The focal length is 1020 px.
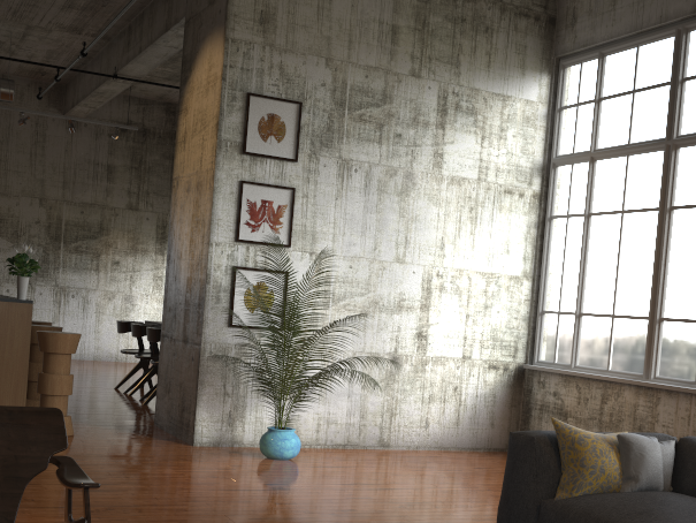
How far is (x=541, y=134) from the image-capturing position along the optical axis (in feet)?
37.0

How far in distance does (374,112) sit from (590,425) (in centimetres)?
383

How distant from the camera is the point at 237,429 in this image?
9.79m

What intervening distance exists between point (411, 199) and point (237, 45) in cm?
231

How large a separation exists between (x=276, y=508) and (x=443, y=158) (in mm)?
4953

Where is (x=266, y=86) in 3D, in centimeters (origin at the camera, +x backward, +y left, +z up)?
(-996, 77, 165)

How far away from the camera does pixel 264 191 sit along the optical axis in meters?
9.91

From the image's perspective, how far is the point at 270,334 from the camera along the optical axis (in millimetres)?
9946

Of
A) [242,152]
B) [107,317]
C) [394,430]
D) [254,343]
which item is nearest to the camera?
[254,343]

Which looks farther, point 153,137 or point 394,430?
point 153,137

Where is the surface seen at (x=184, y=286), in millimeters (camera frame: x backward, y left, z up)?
(-10337, 1638, -254)

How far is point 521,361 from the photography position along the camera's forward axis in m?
11.2

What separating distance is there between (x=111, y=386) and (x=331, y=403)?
5.88 metres

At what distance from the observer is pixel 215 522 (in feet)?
20.9

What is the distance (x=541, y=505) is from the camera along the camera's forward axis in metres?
5.21

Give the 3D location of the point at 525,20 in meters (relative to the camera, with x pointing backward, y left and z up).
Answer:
(-11.20, -1.92, 2.59)

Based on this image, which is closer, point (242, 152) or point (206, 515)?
point (206, 515)

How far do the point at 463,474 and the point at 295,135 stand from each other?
362cm

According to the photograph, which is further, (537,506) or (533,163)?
(533,163)

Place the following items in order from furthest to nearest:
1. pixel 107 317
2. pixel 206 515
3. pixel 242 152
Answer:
pixel 107 317
pixel 242 152
pixel 206 515

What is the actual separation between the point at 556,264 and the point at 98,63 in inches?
370

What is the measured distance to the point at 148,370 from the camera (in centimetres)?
1426

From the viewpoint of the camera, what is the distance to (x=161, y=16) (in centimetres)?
1343
